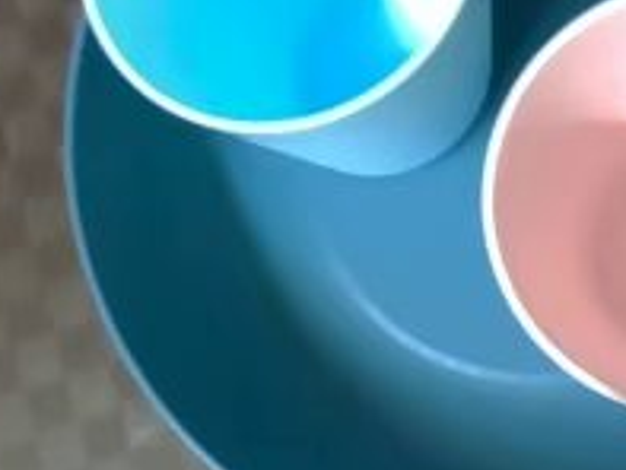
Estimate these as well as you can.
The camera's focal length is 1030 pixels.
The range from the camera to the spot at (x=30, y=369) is 11.5 inches.
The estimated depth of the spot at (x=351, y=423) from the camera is 10.0 inches.
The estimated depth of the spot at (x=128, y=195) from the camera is 9.9 inches.
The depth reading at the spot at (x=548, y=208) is 7.1 inches.
